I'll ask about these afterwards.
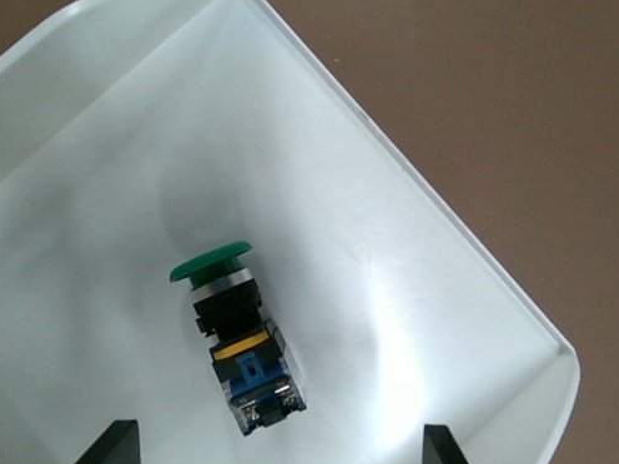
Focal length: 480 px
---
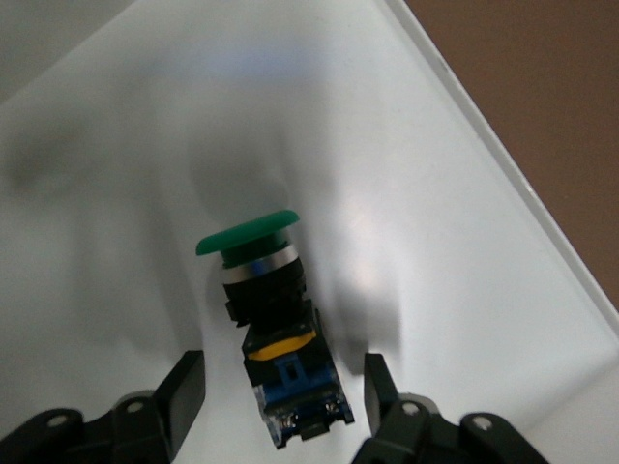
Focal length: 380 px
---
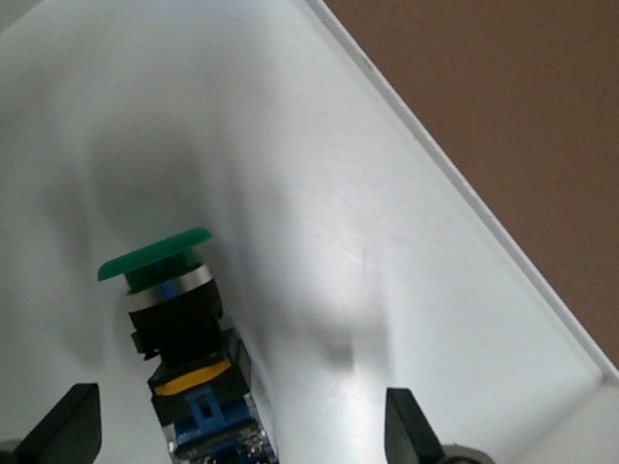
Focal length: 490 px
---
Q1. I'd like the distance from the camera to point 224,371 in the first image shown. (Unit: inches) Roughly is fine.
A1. It's 8 inches away.

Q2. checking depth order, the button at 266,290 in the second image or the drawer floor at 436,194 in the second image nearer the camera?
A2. The button is the nearer one.

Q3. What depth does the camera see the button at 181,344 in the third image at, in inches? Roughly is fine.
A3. Roughly 6 inches from the viewpoint.

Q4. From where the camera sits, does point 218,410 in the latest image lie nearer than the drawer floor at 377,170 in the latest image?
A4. Yep

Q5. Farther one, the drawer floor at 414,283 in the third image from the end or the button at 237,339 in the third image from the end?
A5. The drawer floor.

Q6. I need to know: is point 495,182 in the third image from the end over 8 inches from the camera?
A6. Yep

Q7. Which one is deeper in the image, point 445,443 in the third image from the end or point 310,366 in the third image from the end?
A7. Point 310,366 in the third image from the end is further away.

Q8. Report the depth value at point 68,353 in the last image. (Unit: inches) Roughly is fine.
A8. Close to 7 inches.

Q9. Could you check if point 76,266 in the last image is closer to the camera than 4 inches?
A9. Nope

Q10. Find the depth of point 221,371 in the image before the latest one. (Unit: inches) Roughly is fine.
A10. Point 221,371 in the image before the latest one sits about 6 inches away.

